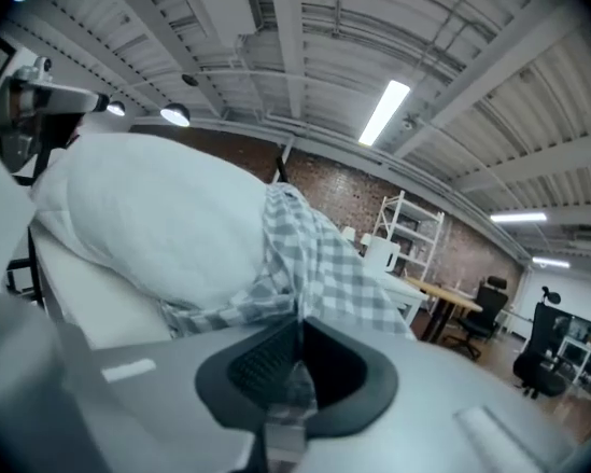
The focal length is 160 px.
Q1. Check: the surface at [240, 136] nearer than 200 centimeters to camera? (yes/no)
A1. No

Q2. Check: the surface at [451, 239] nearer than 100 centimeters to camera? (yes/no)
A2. No

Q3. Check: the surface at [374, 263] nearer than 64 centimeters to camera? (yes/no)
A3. No

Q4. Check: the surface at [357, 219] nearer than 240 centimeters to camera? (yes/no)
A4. No

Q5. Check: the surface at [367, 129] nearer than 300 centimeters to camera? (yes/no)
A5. Yes

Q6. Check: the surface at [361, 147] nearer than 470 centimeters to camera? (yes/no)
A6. Yes

